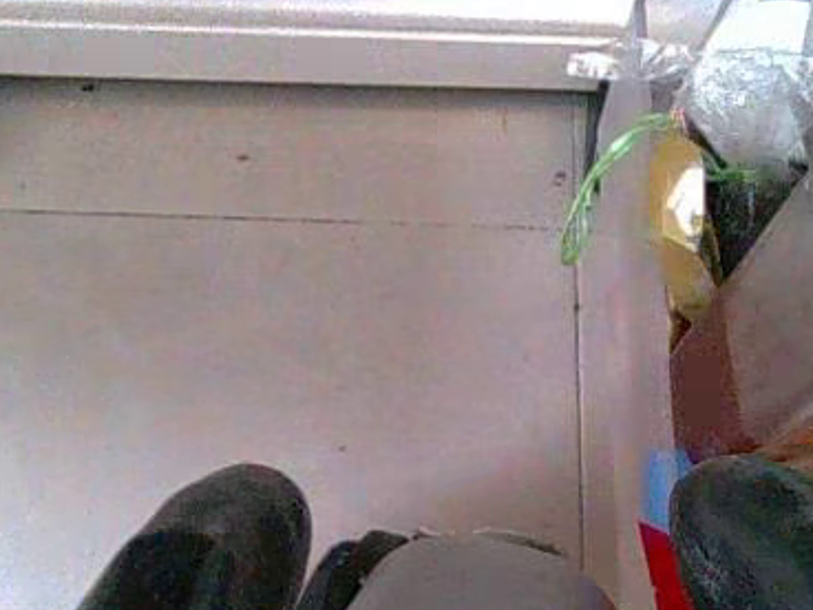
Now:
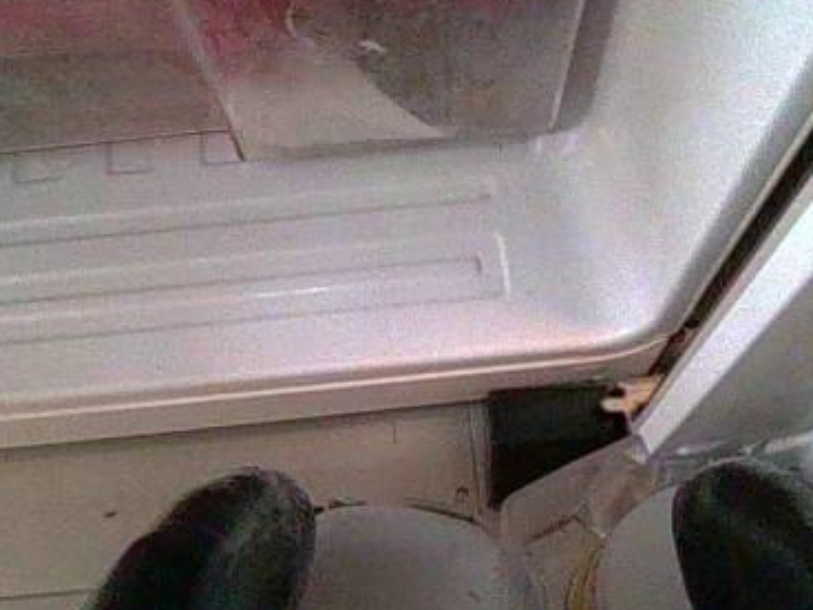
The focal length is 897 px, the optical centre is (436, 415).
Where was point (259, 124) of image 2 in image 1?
out of view
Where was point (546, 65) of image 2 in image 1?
out of view
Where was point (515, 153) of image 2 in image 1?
out of view
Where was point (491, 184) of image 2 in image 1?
out of view
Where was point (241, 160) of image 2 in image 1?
out of view
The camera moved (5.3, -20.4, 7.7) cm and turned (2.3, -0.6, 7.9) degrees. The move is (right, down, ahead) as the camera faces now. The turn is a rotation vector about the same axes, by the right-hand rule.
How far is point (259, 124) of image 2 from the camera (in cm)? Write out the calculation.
Same point in image 1: out of view, so can't triangulate
Depth by eye ≈ 42.4 cm
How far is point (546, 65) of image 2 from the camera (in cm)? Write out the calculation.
Same point in image 1: out of view, so can't triangulate
Depth by eye ≈ 42.1 cm
